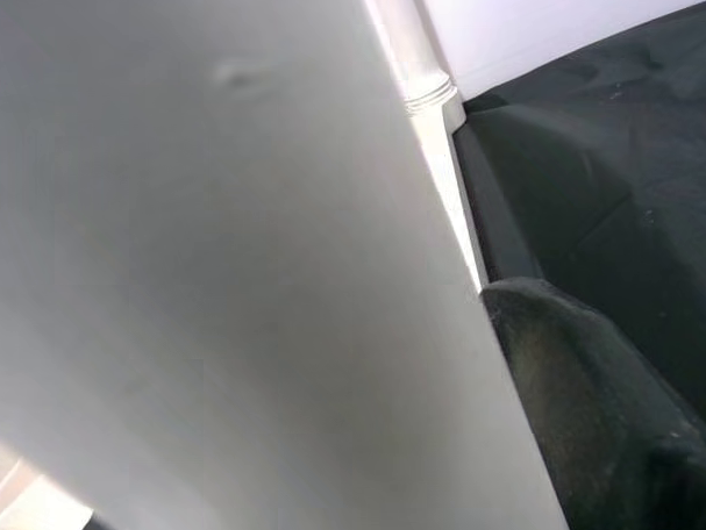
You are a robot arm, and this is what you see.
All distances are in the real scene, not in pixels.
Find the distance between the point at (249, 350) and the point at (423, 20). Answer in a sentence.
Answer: The Euclidean distance from the point at (249, 350) to the point at (423, 20) measures 562 mm.
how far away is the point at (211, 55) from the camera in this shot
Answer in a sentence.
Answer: The range from the camera to the point at (211, 55) is 48 mm.
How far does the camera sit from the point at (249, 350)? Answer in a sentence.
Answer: The camera is separated from the point at (249, 350) by 53 mm.
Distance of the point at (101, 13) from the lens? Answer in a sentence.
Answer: The estimated depth of the point at (101, 13) from the camera is 45 mm.
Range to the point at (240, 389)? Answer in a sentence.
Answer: Measured from the camera, the point at (240, 389) is 54 mm away.
